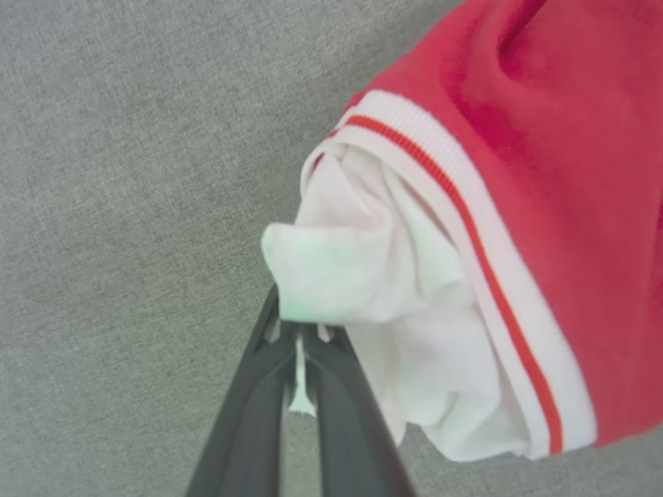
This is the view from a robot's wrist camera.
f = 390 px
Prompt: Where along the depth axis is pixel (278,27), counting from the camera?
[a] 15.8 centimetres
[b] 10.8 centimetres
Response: [a] 15.8 centimetres

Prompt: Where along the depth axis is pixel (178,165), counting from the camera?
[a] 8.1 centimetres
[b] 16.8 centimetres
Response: [b] 16.8 centimetres

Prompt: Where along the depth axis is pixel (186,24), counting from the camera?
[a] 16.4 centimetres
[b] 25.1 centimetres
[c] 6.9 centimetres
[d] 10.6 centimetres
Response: [a] 16.4 centimetres

